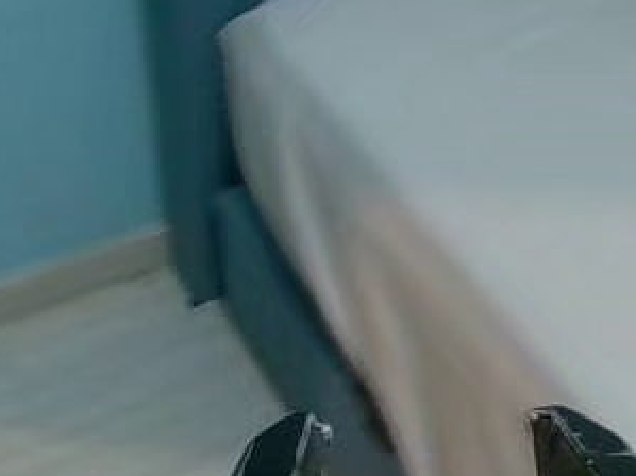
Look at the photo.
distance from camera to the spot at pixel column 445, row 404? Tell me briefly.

Maybe 556 mm.

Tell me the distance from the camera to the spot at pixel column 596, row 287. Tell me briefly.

507 mm from the camera.

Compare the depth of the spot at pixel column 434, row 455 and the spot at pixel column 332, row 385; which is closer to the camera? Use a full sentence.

The spot at pixel column 434, row 455 is closer to the camera.

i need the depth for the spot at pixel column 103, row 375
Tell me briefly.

I'd estimate 974 mm.

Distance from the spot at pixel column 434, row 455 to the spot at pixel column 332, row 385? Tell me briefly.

Best guess: 185 mm.

